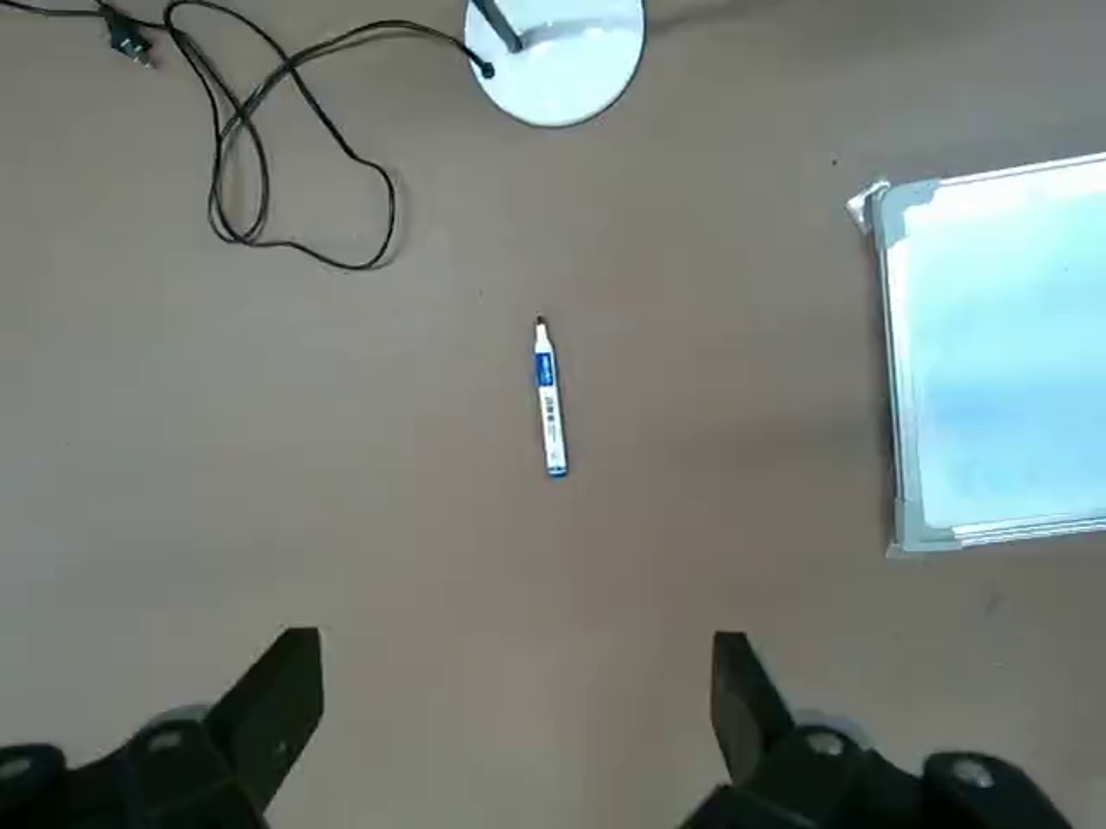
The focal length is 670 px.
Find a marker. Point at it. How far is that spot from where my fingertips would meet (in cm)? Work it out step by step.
Where the fingertips would meet: at (520, 641), depth: about 15.6 cm
Marker: at (543, 349), depth: about 56.1 cm
Forward = object depth - fingertip depth = 56.1 - 15.6 = 40.5 cm
Right of the fingertips: about -0.2 cm
Down from the fingertips: about -11.3 cm
Straight-line distance = sqrt(forward^2 + right^2 + down^2) = sqrt(40.5^2 + (-0.2)^2 + (-11.3)^2) = 42.0 cm
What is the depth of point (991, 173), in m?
0.501
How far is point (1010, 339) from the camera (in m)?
0.521
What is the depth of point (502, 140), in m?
0.543
